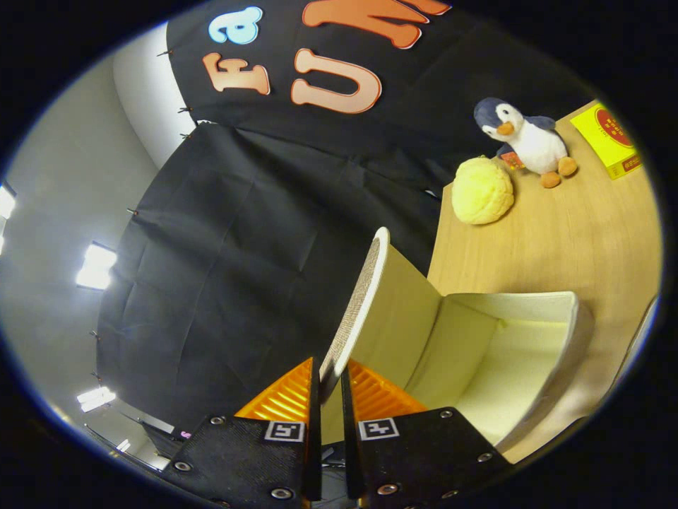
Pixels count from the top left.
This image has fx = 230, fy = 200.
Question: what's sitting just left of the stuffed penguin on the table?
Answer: a fluffy yellow ball is just to the left of the penguin.

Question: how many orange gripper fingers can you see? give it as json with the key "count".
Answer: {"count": 2}

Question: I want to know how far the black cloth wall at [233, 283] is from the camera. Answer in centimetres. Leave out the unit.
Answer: 90.4

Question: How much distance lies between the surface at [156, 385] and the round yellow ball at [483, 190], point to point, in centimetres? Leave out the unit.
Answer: 158.0

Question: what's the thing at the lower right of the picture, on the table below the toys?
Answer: it's an open box with a pale cream inside.

